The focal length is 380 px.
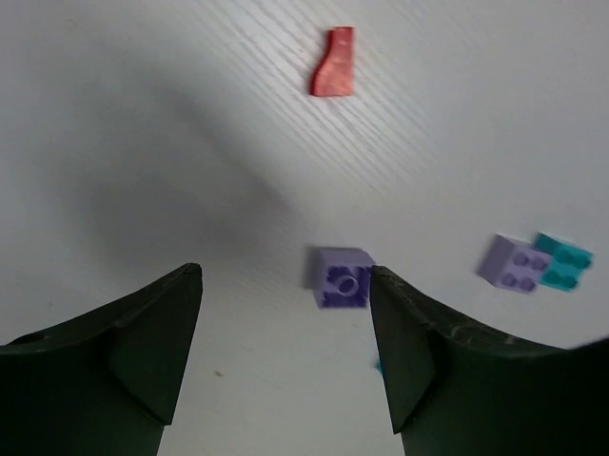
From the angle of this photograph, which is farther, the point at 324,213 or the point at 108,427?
the point at 324,213

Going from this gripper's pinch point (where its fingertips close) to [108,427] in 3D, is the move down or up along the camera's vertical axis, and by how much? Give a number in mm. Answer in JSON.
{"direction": "down", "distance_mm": 25}

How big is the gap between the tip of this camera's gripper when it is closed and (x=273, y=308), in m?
0.10

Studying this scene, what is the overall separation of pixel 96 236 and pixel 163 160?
5.9 cm

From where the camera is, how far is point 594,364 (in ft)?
0.13

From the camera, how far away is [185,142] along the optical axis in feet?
0.66

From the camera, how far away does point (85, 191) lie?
200 mm

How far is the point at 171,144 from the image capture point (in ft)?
0.65

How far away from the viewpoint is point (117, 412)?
82 mm

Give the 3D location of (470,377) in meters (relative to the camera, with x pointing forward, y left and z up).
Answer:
(0.061, -0.028, -0.024)

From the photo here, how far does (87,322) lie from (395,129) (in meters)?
0.19

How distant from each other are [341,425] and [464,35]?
289 millimetres

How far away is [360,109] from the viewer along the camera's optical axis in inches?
8.21

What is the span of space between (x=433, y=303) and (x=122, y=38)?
0.18 metres

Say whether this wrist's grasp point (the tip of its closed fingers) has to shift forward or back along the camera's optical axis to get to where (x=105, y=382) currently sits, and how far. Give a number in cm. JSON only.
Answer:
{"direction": "back", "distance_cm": 7.2}

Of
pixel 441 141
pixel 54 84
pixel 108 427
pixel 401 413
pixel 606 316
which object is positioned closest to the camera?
pixel 108 427

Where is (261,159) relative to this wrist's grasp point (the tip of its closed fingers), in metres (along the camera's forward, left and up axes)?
(0.060, 0.015, 0.057)

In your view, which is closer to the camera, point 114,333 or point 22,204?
point 114,333

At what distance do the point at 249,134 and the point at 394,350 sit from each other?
0.459 ft

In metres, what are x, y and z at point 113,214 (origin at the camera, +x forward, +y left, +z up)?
(0.208, 0.103, 0.010)

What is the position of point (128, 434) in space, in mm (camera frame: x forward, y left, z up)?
(88, 40, -48)

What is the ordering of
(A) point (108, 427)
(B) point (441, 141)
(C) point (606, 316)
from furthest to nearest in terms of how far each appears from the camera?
(C) point (606, 316) → (B) point (441, 141) → (A) point (108, 427)

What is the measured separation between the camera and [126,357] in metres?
0.09

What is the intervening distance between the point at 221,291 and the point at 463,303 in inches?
6.94

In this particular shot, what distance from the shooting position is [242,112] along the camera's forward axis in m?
0.20

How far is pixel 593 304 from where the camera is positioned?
0.30 metres

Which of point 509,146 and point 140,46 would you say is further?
point 509,146
